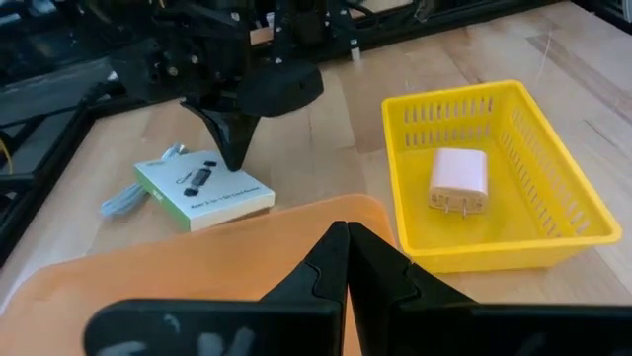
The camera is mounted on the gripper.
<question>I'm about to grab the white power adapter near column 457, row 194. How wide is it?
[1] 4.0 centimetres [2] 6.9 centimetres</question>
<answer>[1]</answer>
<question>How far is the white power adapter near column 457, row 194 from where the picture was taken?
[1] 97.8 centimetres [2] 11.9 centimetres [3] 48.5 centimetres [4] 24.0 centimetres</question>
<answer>[4]</answer>
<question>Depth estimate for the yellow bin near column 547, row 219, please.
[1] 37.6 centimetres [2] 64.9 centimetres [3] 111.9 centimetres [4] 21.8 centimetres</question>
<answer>[4]</answer>
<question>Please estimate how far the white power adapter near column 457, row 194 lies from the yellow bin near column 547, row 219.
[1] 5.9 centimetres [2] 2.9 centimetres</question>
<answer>[1]</answer>
